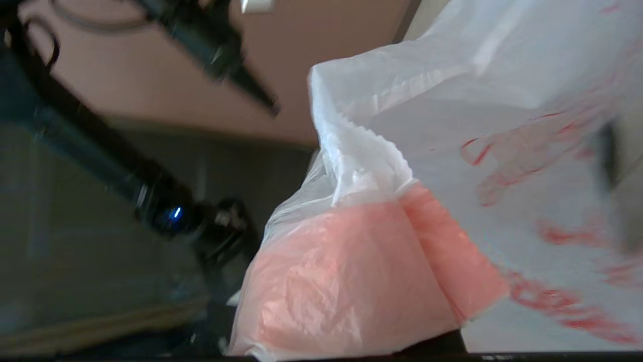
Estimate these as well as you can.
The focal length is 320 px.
Depth of pixel (307,127) minus depth of pixel (166,334), in millimeters? Answer in a sentence.
Answer: The gap is 583mm.
What is the Euclidean distance between pixel (307,127) and pixel (166,334), in millimeters? Tell me briefly.
Answer: Estimated: 674mm.
